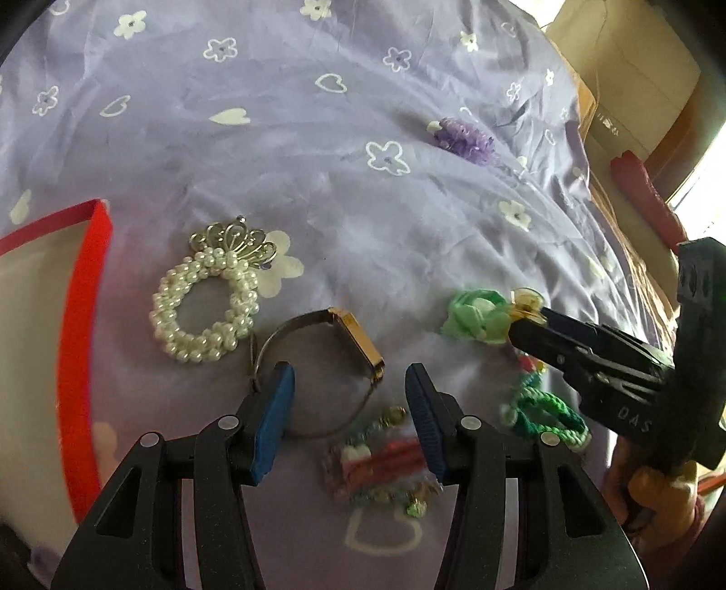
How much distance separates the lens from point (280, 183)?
0.566 feet

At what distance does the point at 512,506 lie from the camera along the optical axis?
0.356 feet

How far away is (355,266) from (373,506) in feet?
0.419

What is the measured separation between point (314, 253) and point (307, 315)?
0.135 ft

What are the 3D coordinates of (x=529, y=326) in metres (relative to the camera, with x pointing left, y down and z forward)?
(-0.105, 0.016, 0.139)

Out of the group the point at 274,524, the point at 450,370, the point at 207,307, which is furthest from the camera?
the point at 450,370

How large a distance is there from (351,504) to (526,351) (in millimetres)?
126

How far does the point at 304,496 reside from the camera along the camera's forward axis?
0.100 m

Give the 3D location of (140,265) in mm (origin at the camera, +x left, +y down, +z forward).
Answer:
(121, -20, 129)

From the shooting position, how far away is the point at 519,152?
0.399 m

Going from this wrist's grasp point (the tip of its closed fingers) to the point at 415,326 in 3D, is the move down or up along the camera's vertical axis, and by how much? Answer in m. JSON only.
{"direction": "up", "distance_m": 0.020}

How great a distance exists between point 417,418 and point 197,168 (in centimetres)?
20.1

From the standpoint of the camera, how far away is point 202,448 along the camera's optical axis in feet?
0.205

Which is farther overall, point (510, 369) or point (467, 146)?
point (467, 146)

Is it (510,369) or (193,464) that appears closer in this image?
(193,464)

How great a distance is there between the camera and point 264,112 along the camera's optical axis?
20.3cm

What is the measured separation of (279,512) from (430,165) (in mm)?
281

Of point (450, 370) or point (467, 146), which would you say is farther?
point (467, 146)

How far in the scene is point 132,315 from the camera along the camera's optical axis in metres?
0.116

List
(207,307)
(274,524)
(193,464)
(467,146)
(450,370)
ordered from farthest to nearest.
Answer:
(467,146) → (450,370) → (207,307) → (274,524) → (193,464)

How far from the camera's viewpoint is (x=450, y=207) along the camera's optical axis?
21.3 centimetres

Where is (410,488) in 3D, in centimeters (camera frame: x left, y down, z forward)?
(-2.8, 8.8, 10.7)

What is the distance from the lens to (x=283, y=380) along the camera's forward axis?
10.3 cm

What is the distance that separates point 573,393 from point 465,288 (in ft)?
0.422

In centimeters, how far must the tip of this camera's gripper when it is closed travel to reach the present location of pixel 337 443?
3.4

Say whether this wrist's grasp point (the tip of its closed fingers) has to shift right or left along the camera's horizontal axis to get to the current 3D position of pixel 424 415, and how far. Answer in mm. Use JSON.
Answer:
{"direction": "right", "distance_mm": 26}

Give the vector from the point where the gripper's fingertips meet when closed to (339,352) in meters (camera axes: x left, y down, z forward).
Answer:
(0.005, -0.009, 0.006)
